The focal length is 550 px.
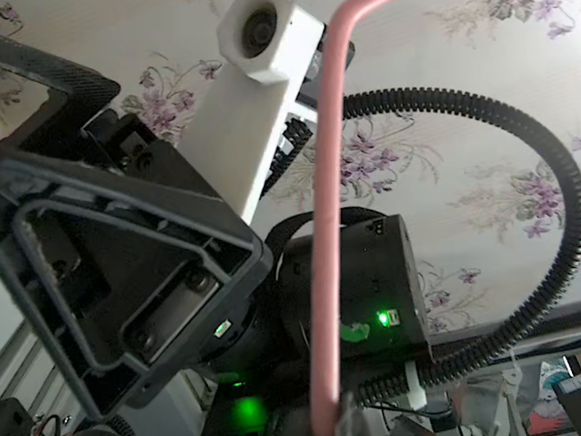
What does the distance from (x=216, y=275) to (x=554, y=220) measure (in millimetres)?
542

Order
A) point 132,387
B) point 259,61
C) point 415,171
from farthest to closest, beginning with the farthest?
point 415,171, point 259,61, point 132,387

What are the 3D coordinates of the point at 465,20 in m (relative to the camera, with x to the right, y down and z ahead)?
(0.172, -0.180, 0.506)

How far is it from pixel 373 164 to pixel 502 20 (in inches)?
7.62

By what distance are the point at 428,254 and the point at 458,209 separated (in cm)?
6.5

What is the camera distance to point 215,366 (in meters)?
0.259

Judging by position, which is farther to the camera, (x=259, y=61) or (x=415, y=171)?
(x=415, y=171)

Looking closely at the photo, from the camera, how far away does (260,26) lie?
21.3 cm

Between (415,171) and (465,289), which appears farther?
(465,289)

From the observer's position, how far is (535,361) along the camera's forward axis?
0.662 meters

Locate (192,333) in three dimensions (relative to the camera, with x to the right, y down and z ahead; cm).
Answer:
(-2.8, 3.0, 17.1)

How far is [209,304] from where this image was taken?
6.70 inches

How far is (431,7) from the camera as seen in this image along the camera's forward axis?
19.83 inches

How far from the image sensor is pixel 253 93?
219 mm

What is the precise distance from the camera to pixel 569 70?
520 mm

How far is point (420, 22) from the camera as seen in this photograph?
0.512 m

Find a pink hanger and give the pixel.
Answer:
(324,147)

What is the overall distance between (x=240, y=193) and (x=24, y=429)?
378 millimetres
